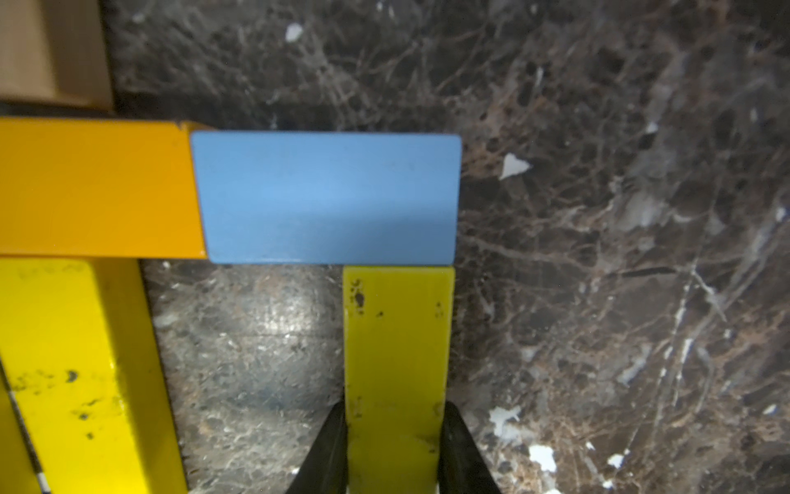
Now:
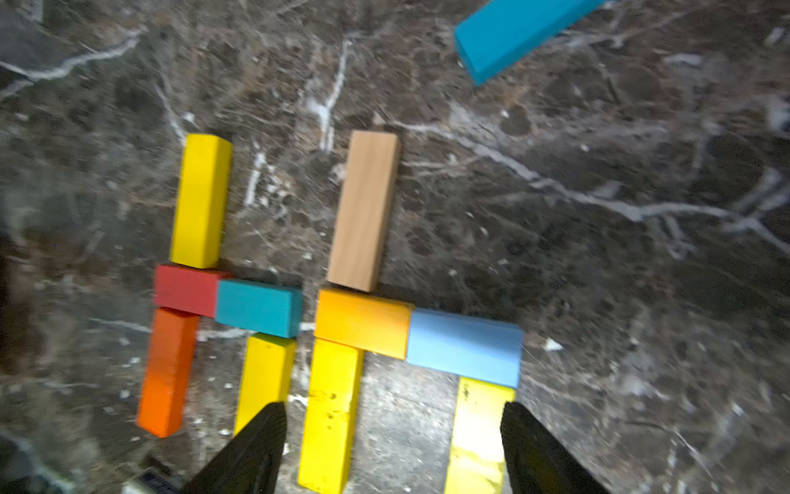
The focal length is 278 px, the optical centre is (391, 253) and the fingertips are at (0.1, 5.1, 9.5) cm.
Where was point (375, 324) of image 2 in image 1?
[111, 190]
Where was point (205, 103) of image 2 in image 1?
out of view
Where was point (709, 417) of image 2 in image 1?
[741, 236]
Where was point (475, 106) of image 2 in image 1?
out of view
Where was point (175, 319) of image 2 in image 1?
out of view
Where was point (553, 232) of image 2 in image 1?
out of view
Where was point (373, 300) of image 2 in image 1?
[77, 122]
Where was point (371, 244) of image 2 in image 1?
out of view
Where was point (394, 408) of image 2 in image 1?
[237, 356]
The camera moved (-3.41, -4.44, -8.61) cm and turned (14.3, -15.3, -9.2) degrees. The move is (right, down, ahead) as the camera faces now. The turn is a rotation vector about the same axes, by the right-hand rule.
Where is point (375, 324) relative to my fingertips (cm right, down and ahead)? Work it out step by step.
Same point in image 1: (111, 190)
Lens distortion: small
Corrected for the turn = (111, 190) rotated by (-14.3, 15.3, 9.2) degrees = (243, 236)
Shift in x = 243 - 375 = -132 px
Pixels from centre = 243 - 391 = -148 px
Depth = (focal length × move right - pixels from centre × move ahead) / shift = (278 × (-3.41) - (-148) × (-8.61)) / (-132) = (-947.98 - 1274.28) / (-132) = -2222.26 / (-132) = 16.8 cm
Right of the camera ≈ -0.9 cm
Down from the camera ≈ 4.0 cm
From the fingertips = (right, down, depth) - fingertips = (-0.9, 4.0, 16.8) - (0.1, 5.1, 9.5) = (-1.0, -1.1, 7.3) cm
Between the fingers? no
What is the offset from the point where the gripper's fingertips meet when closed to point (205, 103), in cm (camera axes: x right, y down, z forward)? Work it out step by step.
Same point in image 1: out of view, so can't triangulate
Depth ≈ 22.1 cm
Right of the camera ≈ -14.8 cm
Down from the camera ≈ -11.1 cm
From the fingertips = (right, down, depth) - fingertips = (-14.8, -11.1, 22.1) - (0.1, 5.1, 9.5) = (-14.9, -16.2, 12.6) cm
Between the fingers? no
